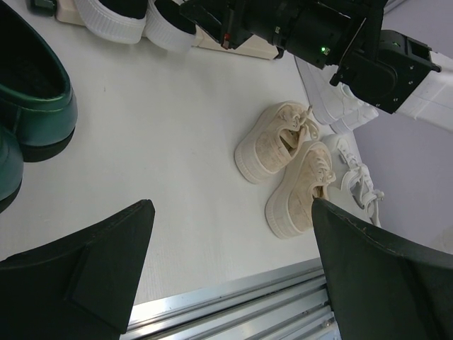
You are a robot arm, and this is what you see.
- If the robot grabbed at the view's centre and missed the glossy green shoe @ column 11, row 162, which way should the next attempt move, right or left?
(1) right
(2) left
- 2
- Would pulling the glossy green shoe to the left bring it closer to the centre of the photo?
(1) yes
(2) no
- 2
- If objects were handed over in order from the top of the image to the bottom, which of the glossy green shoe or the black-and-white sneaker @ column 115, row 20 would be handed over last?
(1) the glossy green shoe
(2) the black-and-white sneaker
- 1
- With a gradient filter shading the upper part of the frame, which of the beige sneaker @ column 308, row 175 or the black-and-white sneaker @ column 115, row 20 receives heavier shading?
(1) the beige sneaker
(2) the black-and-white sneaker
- 2
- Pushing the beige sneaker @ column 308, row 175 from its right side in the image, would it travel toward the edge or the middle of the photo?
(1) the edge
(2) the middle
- 2
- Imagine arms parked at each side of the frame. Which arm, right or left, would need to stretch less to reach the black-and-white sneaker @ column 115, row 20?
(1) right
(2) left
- 2
